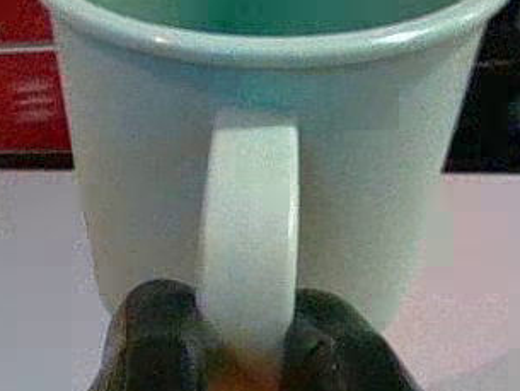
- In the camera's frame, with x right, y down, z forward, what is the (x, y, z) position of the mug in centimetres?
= (2.0, -2.4, 9.0)
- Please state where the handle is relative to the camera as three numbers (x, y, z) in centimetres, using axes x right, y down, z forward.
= (0.9, -0.8, 8.4)
